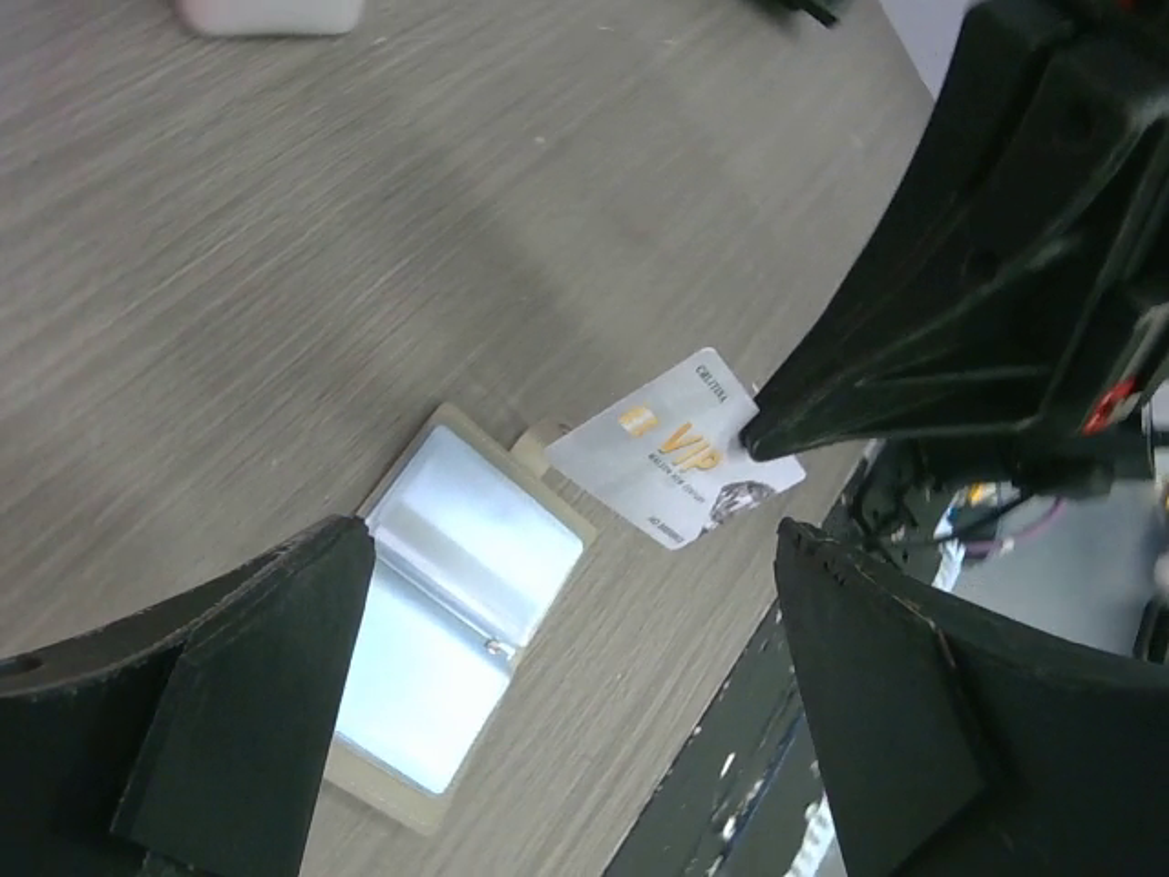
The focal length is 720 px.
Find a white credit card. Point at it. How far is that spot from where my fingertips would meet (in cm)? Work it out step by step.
Where the fingertips would meet: at (570, 530), depth: about 14.9 cm
White credit card: at (663, 457), depth: about 20.9 cm
Forward = object depth - fingertip depth = 20.9 - 14.9 = 6.0 cm
Right of the fingertips: about 2.6 cm
Down from the fingertips: about -1.4 cm
Total distance = sqrt(forward^2 + right^2 + down^2) = sqrt(6.0^2 + 2.6^2 + (-1.4)^2) = 6.7 cm
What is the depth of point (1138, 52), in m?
0.127
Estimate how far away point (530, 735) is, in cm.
33.9
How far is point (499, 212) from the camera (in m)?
0.366
